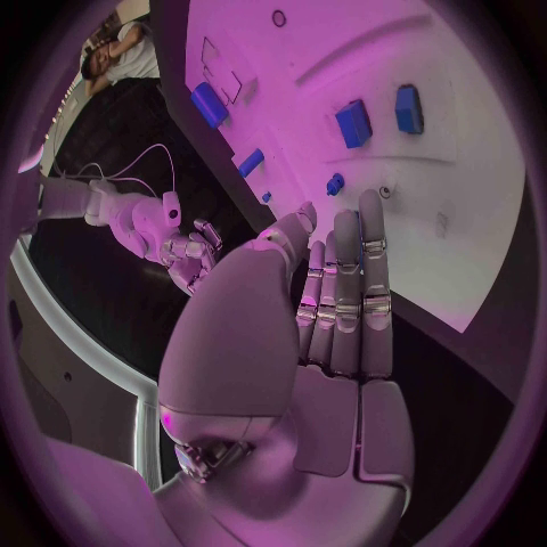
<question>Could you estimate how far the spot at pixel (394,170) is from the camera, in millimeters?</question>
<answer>86 millimeters.</answer>
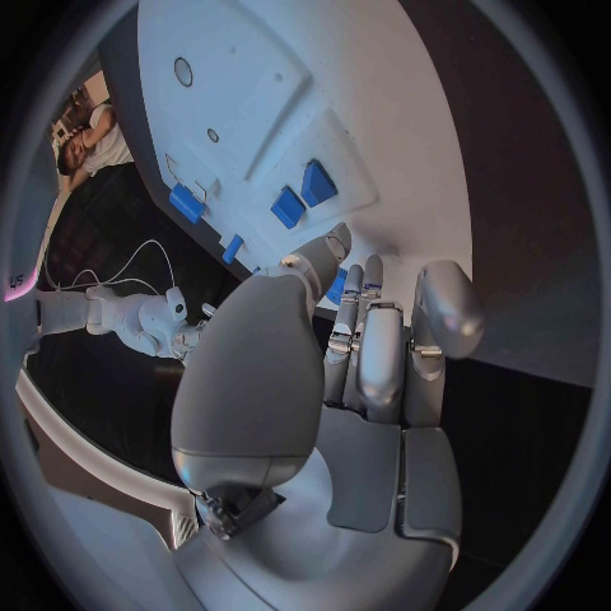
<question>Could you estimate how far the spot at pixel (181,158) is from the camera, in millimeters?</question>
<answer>139 millimeters.</answer>
